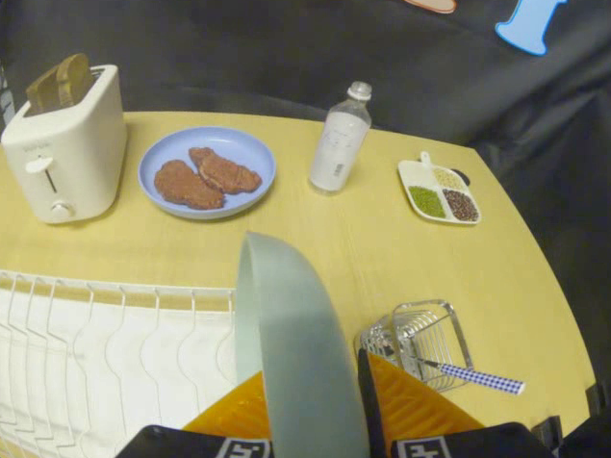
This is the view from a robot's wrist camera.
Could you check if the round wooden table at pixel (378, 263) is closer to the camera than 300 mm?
no
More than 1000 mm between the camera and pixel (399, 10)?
no
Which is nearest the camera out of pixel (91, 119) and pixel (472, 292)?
pixel (91, 119)
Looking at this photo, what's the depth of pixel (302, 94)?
665 mm
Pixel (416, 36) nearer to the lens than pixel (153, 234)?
no
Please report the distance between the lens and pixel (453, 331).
367 mm
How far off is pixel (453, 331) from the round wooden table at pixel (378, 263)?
151 mm
